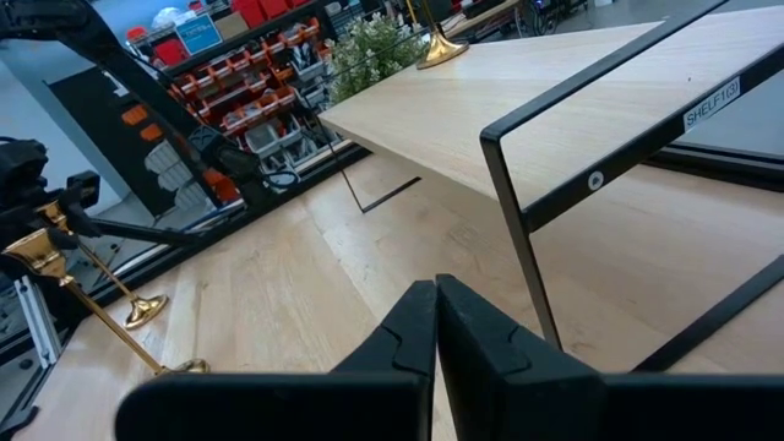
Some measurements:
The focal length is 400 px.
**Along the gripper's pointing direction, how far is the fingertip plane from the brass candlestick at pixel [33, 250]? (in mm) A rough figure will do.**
178 millimetres.

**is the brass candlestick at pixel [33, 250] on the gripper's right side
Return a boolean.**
False

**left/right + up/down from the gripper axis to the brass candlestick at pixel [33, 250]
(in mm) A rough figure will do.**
288 millimetres to the left, then 70 millimetres down.

